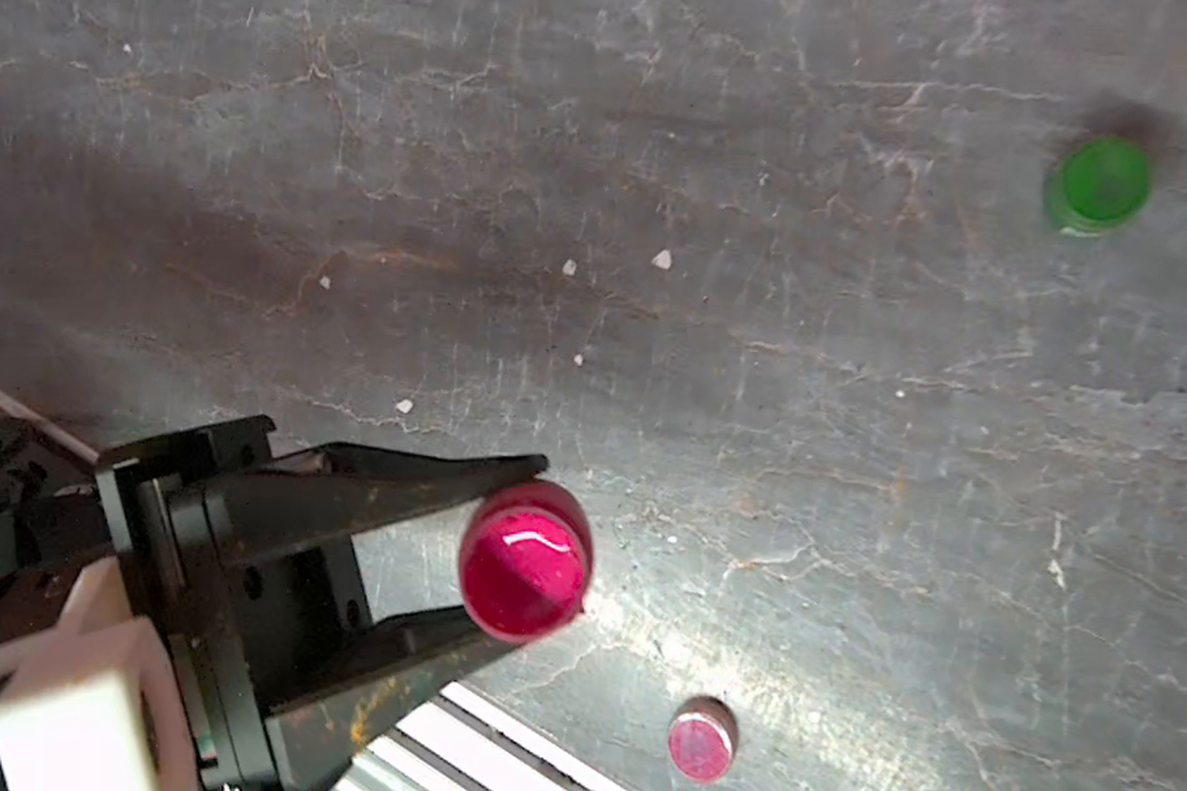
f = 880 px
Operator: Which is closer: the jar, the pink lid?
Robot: The jar.
